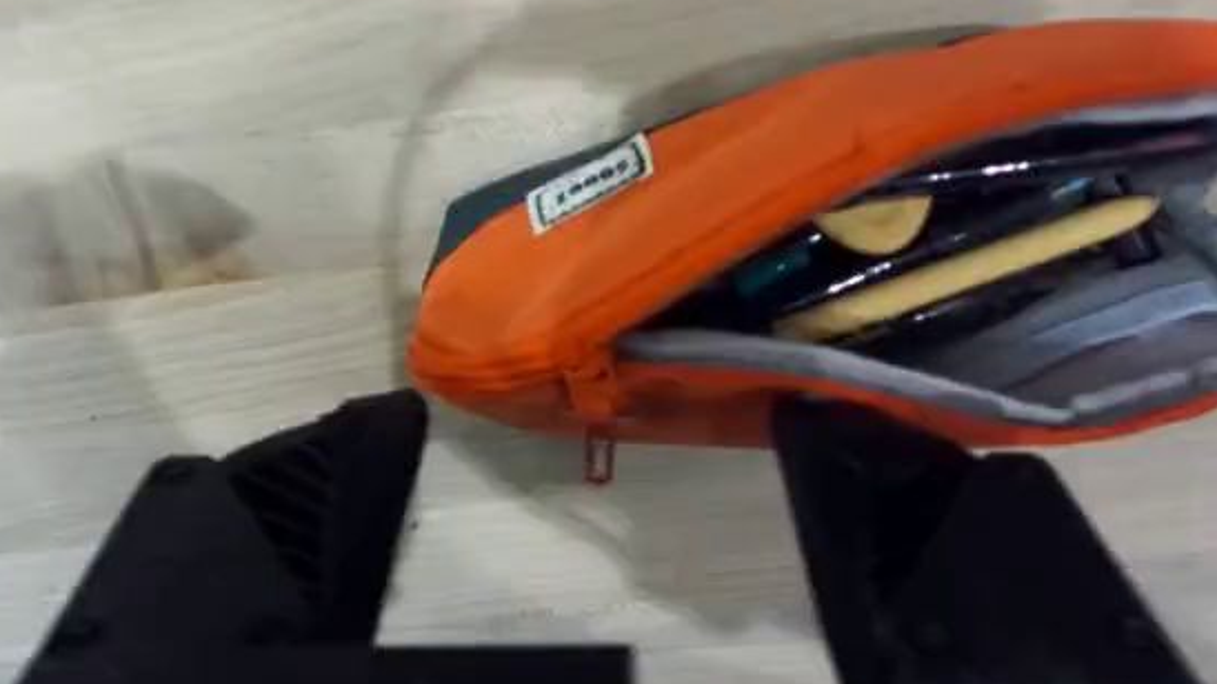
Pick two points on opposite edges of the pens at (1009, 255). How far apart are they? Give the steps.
True span ≈ 10.6 cm
Edge pixels: (793, 334), (1156, 202)
Span in the image = √((1156 - 793)² + (334 - 202)²) = 386 px
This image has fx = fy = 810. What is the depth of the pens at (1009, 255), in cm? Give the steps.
Distance = focal length · true span / span in the image = 810 · 10.6 / 386 = 22.2 cm
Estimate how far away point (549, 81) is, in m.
0.257
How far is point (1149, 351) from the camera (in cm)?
20.8
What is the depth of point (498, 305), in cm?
21.4
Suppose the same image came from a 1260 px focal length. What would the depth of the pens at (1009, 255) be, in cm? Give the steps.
Distance = focal length · true span / span in the image = 1260 · 10.6 / 386 = 34.6 cm
